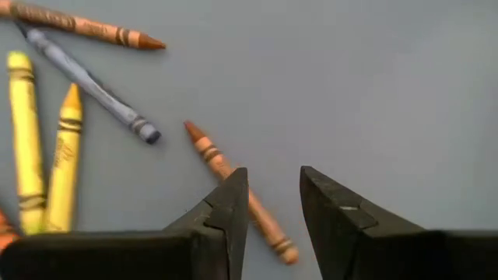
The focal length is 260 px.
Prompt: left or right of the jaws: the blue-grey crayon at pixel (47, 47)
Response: left

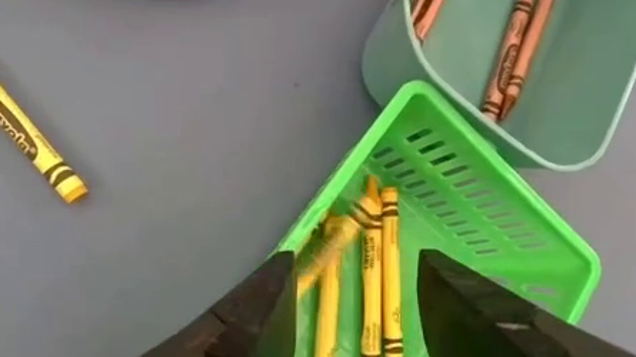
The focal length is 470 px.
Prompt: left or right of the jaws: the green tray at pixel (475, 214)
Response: right

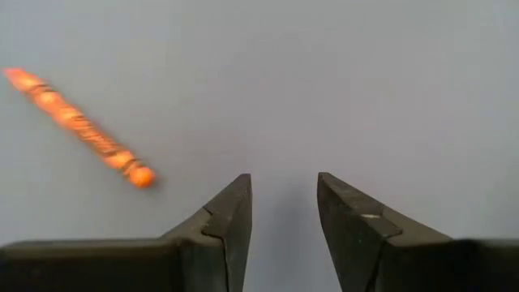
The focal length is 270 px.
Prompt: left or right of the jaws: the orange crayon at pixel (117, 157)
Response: left

